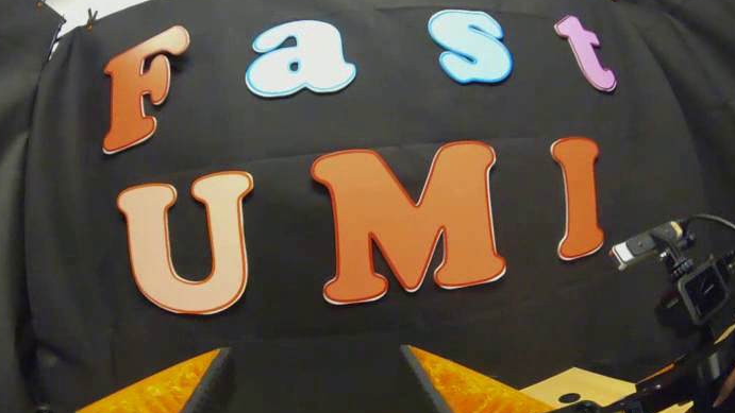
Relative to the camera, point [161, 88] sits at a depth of 660 millimeters.
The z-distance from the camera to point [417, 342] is 650 millimeters.
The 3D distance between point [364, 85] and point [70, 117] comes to 797 millimeters.
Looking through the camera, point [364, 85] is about 694 millimeters away.
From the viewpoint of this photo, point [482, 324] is 666 millimeters away.
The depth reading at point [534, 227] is 678 millimeters.
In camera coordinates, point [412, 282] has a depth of 646 millimeters.
